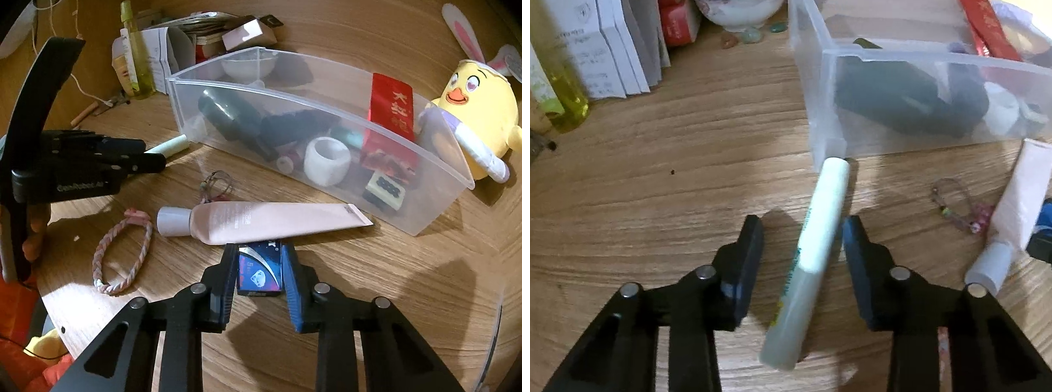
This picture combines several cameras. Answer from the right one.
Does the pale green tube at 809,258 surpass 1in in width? No
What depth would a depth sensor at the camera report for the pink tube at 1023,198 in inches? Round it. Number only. 5
